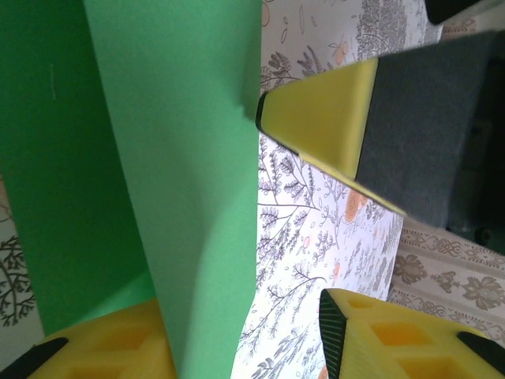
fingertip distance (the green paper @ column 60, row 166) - 68 millimeters
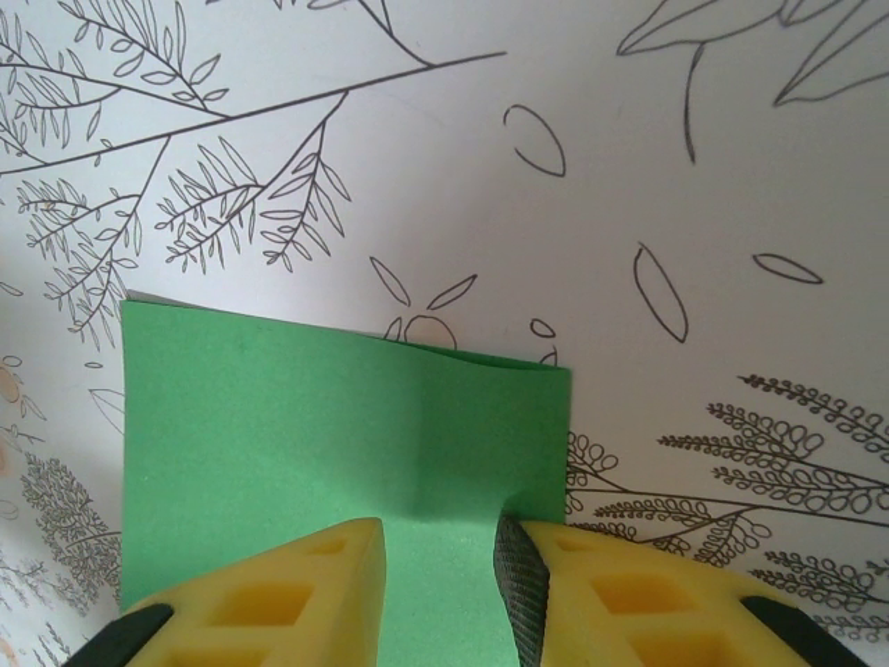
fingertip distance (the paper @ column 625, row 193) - 63 millimeters
